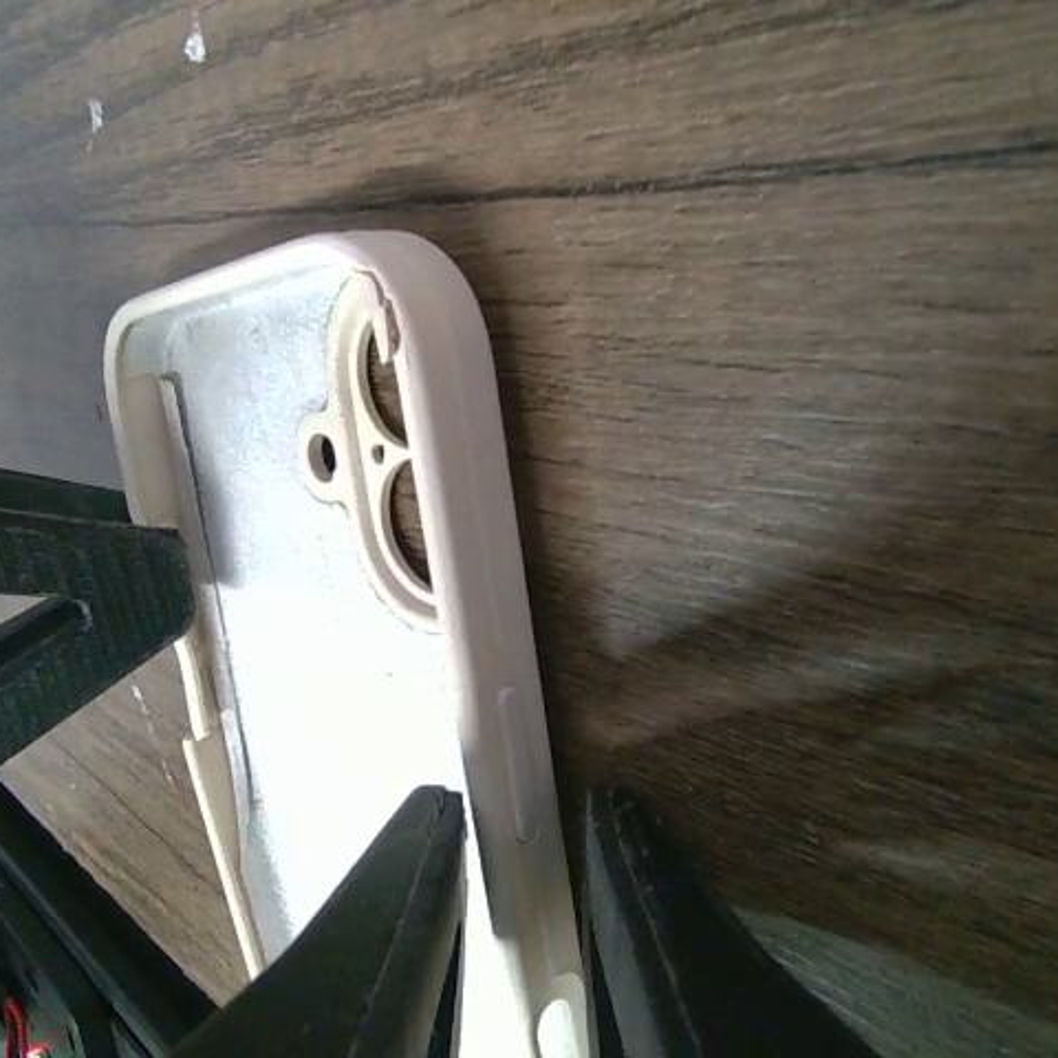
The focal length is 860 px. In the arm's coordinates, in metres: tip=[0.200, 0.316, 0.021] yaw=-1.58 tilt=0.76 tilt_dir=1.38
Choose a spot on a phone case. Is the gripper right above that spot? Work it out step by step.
Phone case: pixel (351, 682)
Spot straight below the gripper: (525, 839)
Offset right in the picture: about -0.036 m
Offset up in the picture: about 0.005 m
Picture right, in the arm's axes = (cos(yaw), sin(yaw)) = (cos(-1.58), sin(-1.58)) = (-0.009, -1.000)
Picture up, in the arm's axes = (-sin(yaw), cos(yaw)) = (1.000, -0.009)
Move = offset right * picture right + offset up * picture up = -0.036 * (-0.009, -1.000) + 0.005 * (1.000, -0.009) = (0.005, 0.036) m
Target = tip + move = (0.200, 0.316) + (0.005, 0.036) = (0.205, 0.352) m
Length of the move = sqrt(0.005^2 + 0.036^2) = 0.036 m
Lined up (within 0.02 m)? 0.036 >= 0.02, so no
